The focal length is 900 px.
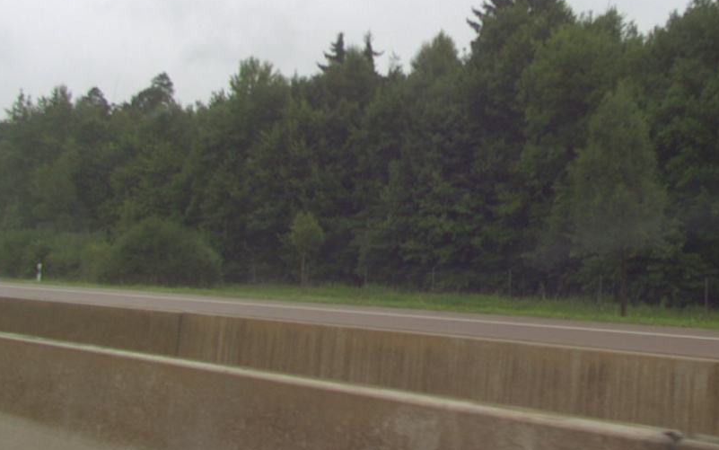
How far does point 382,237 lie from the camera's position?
55.0m

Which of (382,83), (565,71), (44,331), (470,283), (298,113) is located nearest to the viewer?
(44,331)

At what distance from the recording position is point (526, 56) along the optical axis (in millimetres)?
54164

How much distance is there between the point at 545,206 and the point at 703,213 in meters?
9.84

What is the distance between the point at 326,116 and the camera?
66767 mm

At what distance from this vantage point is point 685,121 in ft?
141

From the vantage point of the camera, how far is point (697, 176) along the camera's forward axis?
42.4 meters

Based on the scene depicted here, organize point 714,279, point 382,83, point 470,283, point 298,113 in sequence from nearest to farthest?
point 714,279 < point 470,283 < point 298,113 < point 382,83

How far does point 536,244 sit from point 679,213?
11.2 m

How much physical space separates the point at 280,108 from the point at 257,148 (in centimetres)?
406

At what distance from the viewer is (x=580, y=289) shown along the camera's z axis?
5117cm

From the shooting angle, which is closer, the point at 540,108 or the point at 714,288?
the point at 714,288

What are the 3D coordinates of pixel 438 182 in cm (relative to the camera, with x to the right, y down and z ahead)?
(471, -240, 5240)

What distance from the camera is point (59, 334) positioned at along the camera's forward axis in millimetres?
10111

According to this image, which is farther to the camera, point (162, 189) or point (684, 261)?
point (162, 189)

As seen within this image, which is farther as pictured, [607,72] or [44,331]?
[607,72]

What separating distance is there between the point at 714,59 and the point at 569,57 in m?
7.53

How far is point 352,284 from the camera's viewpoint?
63388 mm

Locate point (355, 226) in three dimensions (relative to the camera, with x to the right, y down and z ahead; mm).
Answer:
(-223, 135, 60451)

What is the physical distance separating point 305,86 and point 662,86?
1159 inches

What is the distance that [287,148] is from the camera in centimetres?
6551

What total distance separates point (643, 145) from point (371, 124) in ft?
97.3

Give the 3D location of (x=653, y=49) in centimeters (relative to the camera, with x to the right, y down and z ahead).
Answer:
(1728, -995, 5138)
